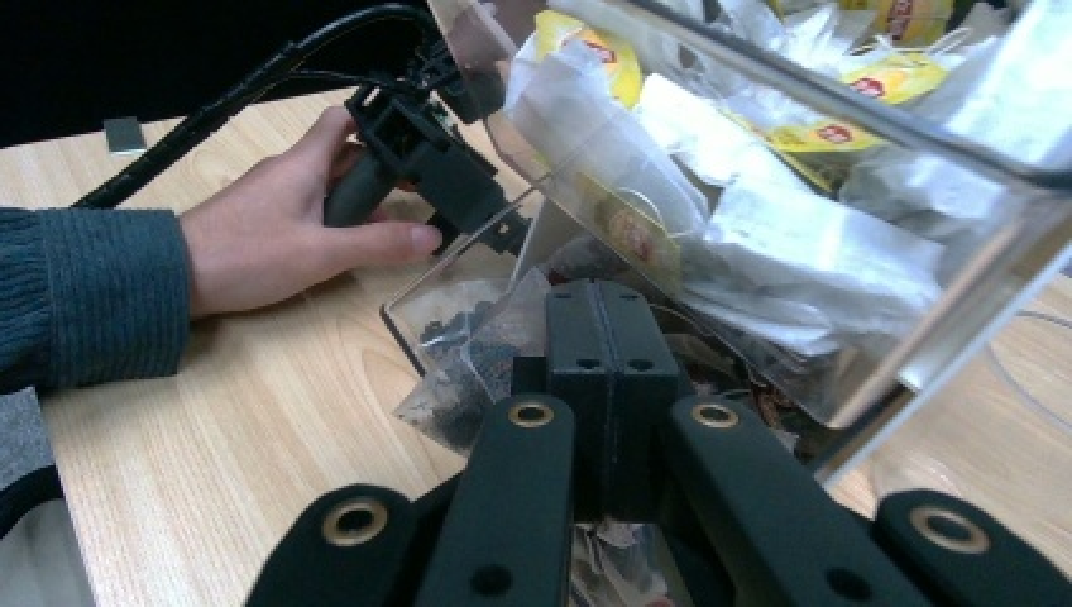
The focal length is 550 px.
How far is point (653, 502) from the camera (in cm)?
8.3
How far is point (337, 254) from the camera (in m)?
0.269
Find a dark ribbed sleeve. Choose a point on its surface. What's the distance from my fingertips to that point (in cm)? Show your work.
Where the fingertips would meet: pixel (578, 345), depth ≈ 11.2 cm
Dark ribbed sleeve: pixel (104, 256), depth ≈ 21.9 cm
Ahead = object depth - fingertip depth = 21.9 - 11.2 = 10.7 cm
Right of the fingertips ≈ -18.1 cm
Down from the fingertips ≈ -2.8 cm
Distance = √(ahead² + right² + down²) = √(10.7² + (-18.1)² + (-2.8)²) = 21.2 cm
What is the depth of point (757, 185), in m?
0.104
